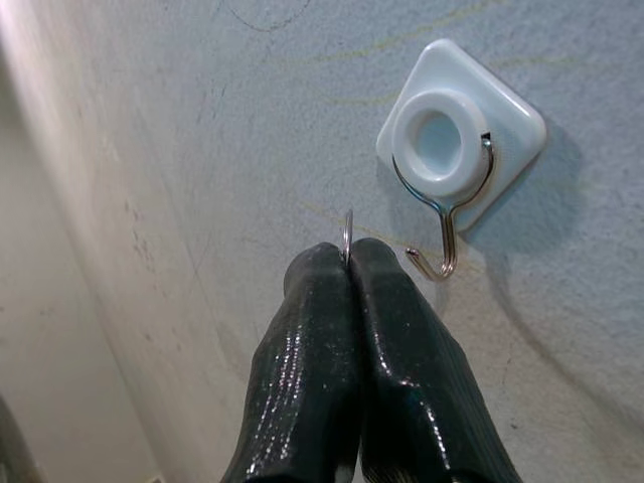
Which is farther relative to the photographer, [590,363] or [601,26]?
[590,363]

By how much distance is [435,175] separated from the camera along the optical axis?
4.50 inches

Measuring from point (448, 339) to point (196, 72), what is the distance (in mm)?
213

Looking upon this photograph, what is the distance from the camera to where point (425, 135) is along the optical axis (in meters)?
0.114

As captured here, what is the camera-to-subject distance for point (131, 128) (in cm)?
36.6

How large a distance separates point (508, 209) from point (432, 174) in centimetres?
2.2

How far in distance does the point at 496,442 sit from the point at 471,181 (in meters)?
0.067

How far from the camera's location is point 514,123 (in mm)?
97

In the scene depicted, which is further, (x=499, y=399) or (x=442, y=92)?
(x=499, y=399)

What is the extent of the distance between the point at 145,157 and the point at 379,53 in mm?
290

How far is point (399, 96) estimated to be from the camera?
0.397 feet

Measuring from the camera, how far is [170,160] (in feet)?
1.006

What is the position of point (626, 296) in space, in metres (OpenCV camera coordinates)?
(0.071, 0.014, 0.094)

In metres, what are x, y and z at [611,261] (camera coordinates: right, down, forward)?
(0.067, 0.006, 0.094)

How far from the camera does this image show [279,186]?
0.198 meters

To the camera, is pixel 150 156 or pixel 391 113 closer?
pixel 391 113

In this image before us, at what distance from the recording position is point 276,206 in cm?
20.6
